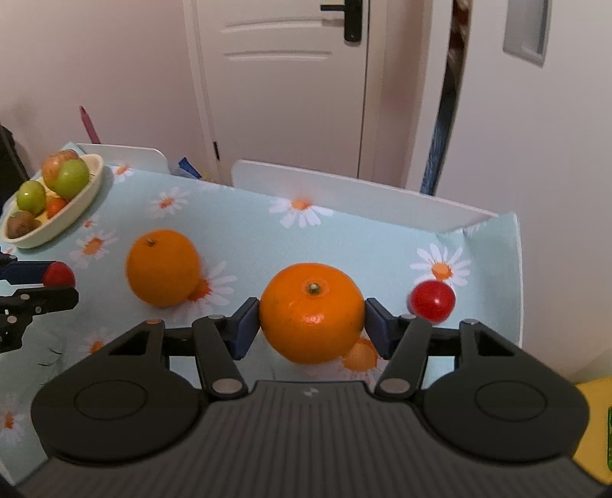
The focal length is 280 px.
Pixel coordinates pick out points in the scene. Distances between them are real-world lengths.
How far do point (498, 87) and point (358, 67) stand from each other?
0.87m

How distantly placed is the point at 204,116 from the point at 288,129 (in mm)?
474

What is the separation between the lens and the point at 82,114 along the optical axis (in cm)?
45.5

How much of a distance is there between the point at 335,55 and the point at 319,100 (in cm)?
20.9

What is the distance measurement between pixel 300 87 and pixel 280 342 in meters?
1.14

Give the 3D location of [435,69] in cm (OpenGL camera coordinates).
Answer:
(11.9, 15.7, -21.6)

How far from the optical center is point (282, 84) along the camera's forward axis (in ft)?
3.51

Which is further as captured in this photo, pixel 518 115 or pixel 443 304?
pixel 518 115

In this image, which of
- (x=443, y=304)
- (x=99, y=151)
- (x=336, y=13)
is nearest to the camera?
(x=443, y=304)

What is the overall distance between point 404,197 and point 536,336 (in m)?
0.46

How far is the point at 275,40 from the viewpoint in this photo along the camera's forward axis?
939mm

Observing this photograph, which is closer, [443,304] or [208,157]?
[443,304]

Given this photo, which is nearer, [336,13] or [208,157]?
[336,13]

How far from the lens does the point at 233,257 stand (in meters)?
0.24

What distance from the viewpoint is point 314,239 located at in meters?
0.25

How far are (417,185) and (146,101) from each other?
45.56 inches

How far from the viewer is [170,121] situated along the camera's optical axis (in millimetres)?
1141

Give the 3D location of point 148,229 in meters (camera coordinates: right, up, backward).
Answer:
(-0.167, 0.007, -0.265)

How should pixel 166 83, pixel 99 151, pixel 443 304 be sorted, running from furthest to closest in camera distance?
1. pixel 166 83
2. pixel 99 151
3. pixel 443 304

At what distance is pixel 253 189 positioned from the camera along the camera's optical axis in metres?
0.30

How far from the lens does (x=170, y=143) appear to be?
3.907 ft

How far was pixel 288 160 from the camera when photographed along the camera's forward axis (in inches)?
52.57

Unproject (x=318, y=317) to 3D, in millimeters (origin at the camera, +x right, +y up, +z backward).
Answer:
(4, -34, -118)
